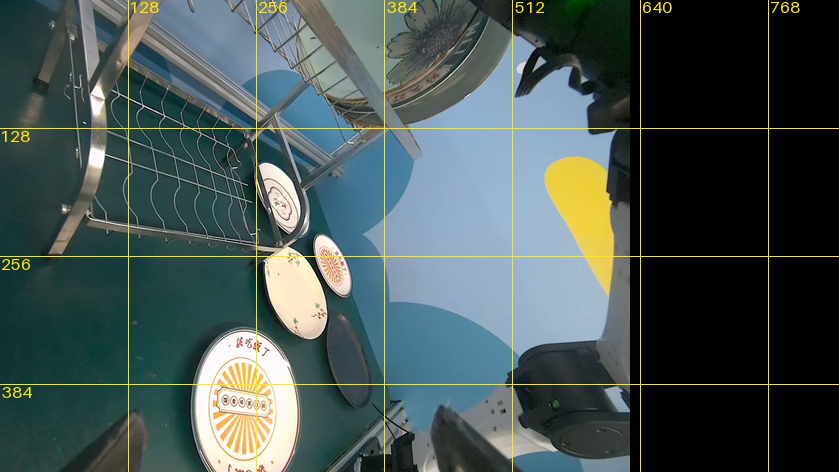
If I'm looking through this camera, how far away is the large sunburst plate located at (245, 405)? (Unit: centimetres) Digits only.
39.0
